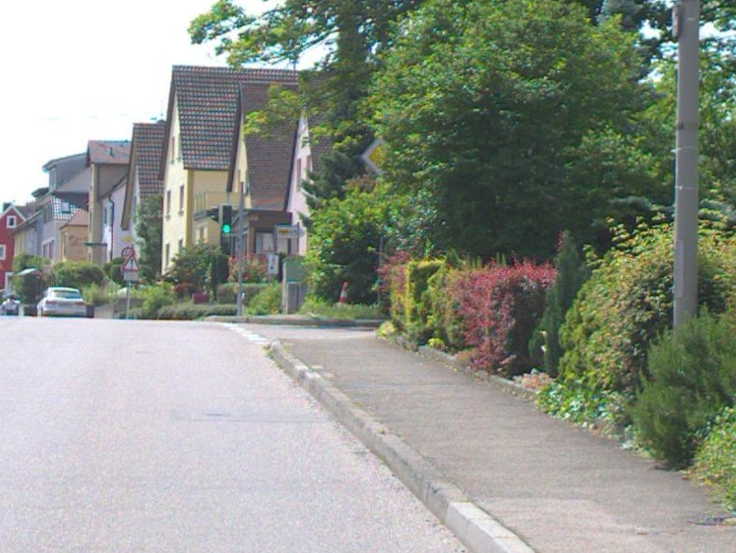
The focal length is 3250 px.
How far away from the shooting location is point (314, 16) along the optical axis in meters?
63.4

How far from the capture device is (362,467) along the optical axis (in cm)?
2041

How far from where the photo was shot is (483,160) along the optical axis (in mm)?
38416

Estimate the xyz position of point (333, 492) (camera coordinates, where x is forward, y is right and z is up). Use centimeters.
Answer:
(1827, -19, -121)

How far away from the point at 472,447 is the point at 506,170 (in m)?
17.8

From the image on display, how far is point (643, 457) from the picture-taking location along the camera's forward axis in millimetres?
19467

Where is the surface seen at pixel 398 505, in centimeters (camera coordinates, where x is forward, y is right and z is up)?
(1759, 16, -123)

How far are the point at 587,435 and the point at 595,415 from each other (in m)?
0.86

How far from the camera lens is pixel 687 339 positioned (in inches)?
792

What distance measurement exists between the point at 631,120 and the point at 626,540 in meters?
24.3

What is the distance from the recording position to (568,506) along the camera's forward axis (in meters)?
16.4

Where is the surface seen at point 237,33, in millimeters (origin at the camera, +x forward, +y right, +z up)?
(65132, -2629, 4835)

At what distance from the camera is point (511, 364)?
28700 mm

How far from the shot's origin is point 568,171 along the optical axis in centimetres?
3833

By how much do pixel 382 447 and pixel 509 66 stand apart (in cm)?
1619

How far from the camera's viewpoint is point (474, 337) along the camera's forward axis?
31.7 meters
